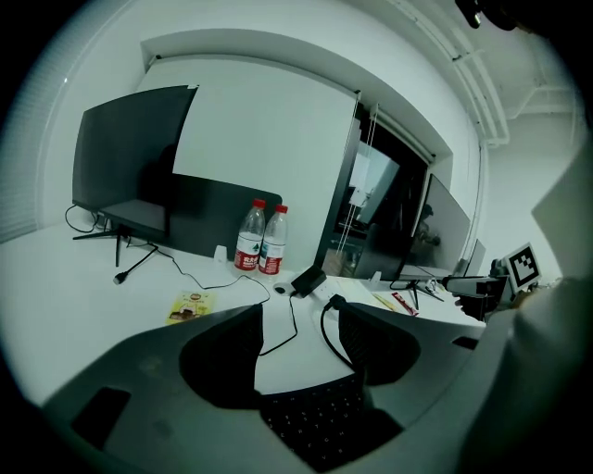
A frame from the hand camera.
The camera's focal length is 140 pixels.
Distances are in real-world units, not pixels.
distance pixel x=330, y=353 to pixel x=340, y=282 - 12.0 inches
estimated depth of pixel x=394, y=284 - 22.4 inches
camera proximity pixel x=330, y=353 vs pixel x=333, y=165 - pixel x=330, y=353
